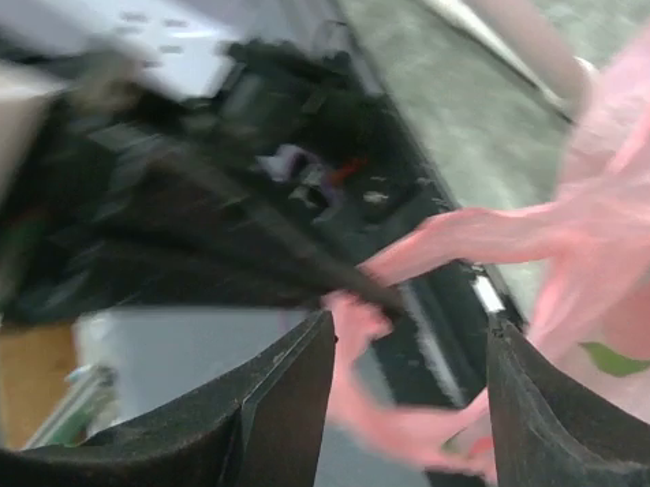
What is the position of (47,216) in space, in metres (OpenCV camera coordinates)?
(-0.068, -0.007, 0.163)

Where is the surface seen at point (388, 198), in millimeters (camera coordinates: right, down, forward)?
(56, -39, 511)

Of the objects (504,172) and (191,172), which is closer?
(191,172)

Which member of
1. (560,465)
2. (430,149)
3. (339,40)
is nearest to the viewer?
(560,465)

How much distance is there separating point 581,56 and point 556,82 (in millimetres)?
92

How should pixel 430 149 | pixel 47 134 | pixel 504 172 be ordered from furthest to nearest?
pixel 430 149 → pixel 504 172 → pixel 47 134

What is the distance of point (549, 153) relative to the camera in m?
0.41

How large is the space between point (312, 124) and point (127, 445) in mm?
447

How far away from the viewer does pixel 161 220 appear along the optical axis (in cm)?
17.1

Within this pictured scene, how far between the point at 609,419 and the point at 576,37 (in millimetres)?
410

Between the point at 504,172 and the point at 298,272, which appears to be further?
the point at 504,172

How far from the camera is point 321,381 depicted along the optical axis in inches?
5.14

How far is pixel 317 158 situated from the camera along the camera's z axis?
54.9 cm

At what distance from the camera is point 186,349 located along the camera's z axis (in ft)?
2.25

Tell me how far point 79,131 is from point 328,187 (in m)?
0.41

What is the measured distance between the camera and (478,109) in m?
0.47

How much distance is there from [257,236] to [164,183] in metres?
0.04

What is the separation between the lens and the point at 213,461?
0.234ft

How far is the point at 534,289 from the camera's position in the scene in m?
0.40

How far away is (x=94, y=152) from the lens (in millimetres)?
159

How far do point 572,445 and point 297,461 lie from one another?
0.193 ft

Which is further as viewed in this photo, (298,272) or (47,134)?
(298,272)

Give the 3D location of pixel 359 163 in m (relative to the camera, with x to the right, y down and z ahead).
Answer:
(0.034, -0.074, 0.546)
